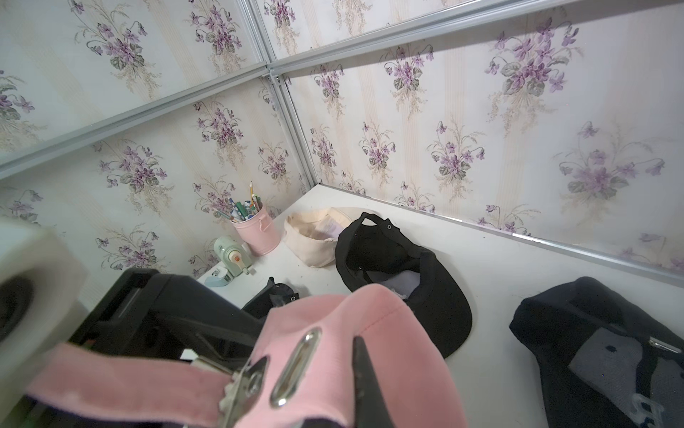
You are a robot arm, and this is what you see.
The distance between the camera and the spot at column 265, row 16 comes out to 65.8 cm.
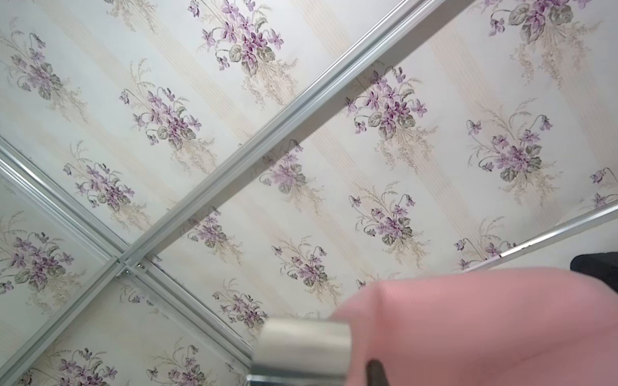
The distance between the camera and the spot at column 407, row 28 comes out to 40.0 cm.
